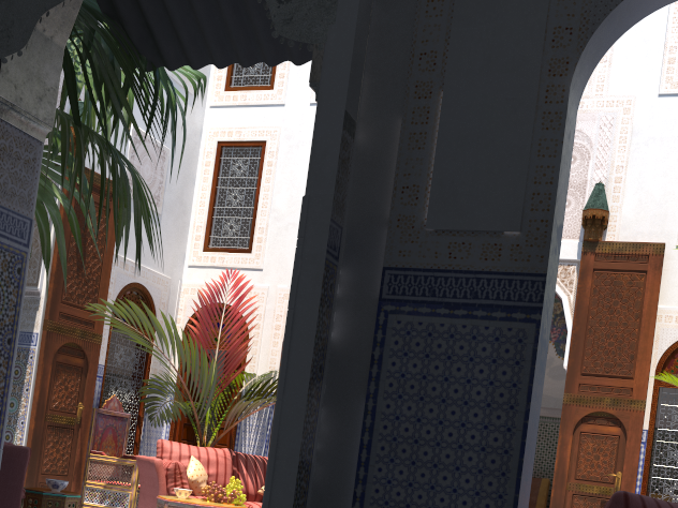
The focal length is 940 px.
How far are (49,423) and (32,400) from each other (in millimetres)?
211

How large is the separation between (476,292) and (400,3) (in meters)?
0.87

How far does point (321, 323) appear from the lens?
2.58 m

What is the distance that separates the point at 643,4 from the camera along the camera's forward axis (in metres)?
2.48

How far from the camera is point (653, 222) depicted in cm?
699

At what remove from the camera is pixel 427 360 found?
2.51 metres

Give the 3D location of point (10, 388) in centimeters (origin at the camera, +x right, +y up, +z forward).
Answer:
(-106, -43, 298)

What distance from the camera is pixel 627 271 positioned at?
6901 millimetres

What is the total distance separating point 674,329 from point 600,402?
2.37ft

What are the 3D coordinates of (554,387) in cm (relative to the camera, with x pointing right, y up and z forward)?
(212, -130, 919)

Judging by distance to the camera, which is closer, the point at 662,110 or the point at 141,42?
the point at 141,42

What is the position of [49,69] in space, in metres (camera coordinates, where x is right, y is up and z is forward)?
(-0.92, 0.57, 3.14)

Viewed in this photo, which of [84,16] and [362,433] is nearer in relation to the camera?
[362,433]

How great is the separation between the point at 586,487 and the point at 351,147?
4.66 metres

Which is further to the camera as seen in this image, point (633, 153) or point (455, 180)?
point (633, 153)

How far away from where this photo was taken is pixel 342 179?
8.80ft

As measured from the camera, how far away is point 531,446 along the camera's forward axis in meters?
2.29

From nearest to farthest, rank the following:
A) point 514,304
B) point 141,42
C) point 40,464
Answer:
1. point 514,304
2. point 141,42
3. point 40,464

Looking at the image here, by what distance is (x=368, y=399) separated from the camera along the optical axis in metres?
2.54

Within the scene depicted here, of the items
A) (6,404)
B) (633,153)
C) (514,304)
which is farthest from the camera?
(633,153)

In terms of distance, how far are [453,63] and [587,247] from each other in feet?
15.2

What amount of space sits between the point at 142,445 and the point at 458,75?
578cm

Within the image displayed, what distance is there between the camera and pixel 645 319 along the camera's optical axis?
6.75m
